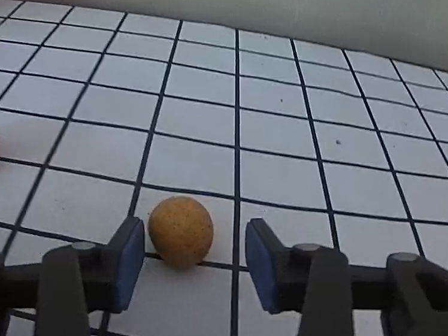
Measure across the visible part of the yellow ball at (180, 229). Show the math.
Actual size ≈ 2.9 cm
Edges: (165, 198), (198, 264)
Size in the image = √((198 − 165)² + (264 − 198)²) = 74 px
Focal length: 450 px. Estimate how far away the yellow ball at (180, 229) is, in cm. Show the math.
Distance = focal length × actual size ÷ size in the image = 450 × 2.9 ÷ 74 = 17.6 cm
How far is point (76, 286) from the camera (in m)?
0.08
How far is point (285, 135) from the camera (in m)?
0.26
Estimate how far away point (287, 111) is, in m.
0.28
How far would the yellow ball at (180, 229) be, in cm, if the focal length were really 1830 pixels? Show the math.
Distance = focal length × actual size ÷ size in the image = 1830 × 2.9 ÷ 74 = 71.7 cm
